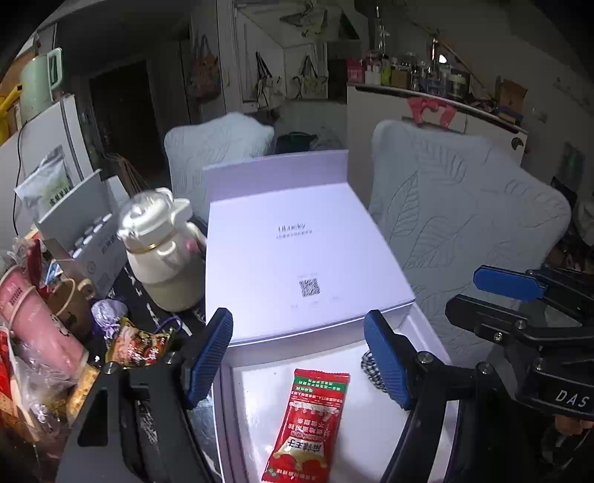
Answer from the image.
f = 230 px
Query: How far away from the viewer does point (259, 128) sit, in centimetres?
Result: 34.8 cm
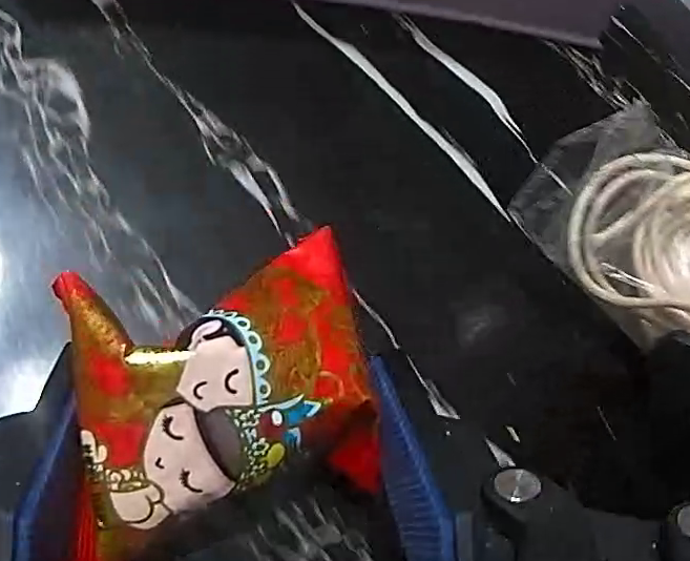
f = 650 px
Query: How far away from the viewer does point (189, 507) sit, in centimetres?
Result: 9.4 cm
